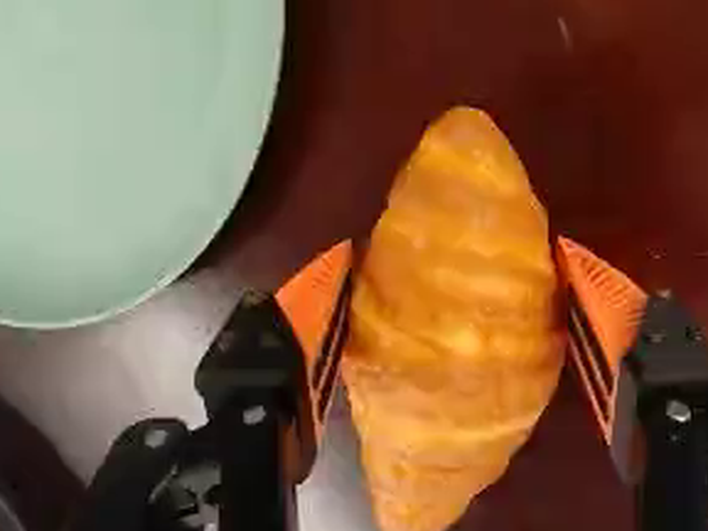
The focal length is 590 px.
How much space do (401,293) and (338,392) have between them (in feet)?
0.272

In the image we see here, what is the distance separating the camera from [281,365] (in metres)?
0.141

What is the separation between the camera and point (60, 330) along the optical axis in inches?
11.30

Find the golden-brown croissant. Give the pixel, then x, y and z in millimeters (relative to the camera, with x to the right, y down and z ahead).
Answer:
(453, 342), at (27, 20, 160)

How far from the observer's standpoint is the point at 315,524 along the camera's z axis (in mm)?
259

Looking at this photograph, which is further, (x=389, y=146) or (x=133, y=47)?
(x=133, y=47)

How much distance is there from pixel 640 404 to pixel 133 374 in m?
0.216

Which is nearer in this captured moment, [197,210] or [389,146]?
[389,146]

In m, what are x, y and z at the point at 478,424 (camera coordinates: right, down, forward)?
(0.035, 0.043, 0.167)

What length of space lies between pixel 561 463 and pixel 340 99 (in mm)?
148

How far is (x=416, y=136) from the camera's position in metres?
0.194

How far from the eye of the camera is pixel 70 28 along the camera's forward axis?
0.760 feet

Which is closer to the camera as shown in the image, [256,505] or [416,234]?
[256,505]

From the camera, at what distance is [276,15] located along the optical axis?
18.4 centimetres

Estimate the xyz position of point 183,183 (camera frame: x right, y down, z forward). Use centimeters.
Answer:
(-6.1, -3.1, 22.7)

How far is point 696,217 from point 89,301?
224 mm

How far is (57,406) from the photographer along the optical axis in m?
0.300

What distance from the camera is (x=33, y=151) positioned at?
0.841 feet
